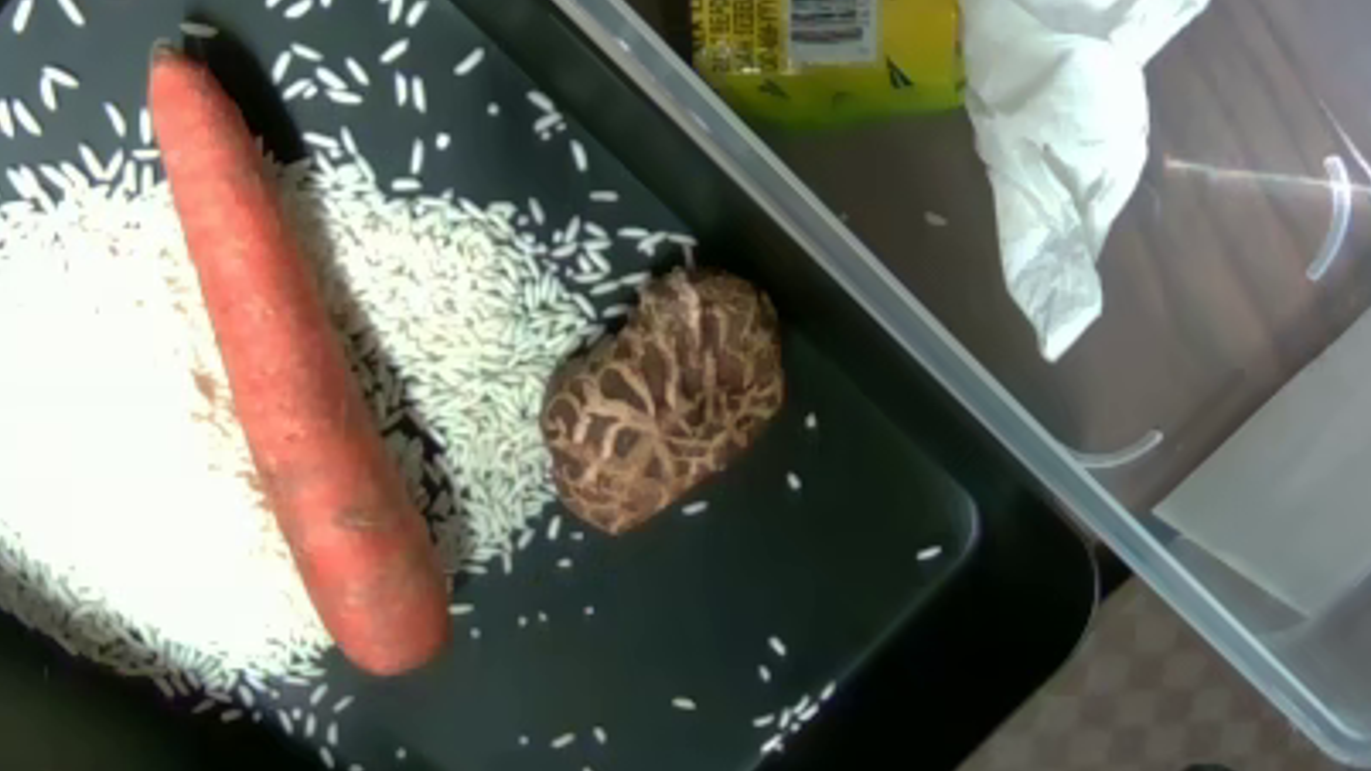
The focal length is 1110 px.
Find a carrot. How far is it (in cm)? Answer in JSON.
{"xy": [349, 520], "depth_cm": 22.9}
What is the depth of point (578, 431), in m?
0.24
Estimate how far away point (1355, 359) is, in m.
0.28
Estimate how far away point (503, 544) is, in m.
0.27
